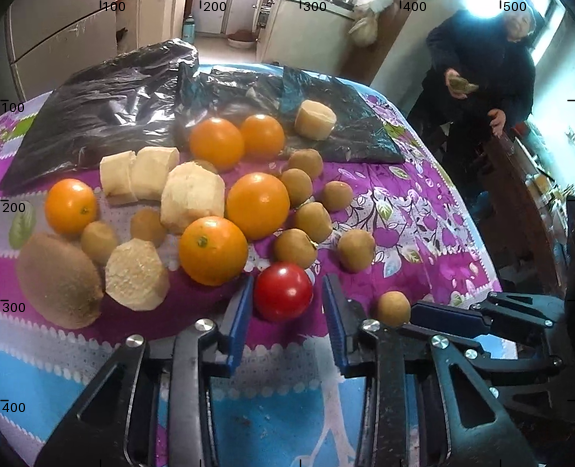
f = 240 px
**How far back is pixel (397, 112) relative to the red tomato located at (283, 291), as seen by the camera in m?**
Pixel (397, 112) sits 0.206 m further back.

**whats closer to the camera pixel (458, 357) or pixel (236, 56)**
The closer one is pixel (458, 357).

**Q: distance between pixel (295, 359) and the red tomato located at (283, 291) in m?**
About 0.044 m.

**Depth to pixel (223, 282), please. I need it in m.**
Estimated at 0.112 m.

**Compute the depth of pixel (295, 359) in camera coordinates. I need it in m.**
Depth: 0.117 m.

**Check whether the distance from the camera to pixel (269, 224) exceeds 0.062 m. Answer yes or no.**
Yes.

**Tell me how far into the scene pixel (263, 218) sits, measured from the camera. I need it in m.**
I'd estimate 0.128 m.

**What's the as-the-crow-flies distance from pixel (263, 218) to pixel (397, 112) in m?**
0.326 m or so.

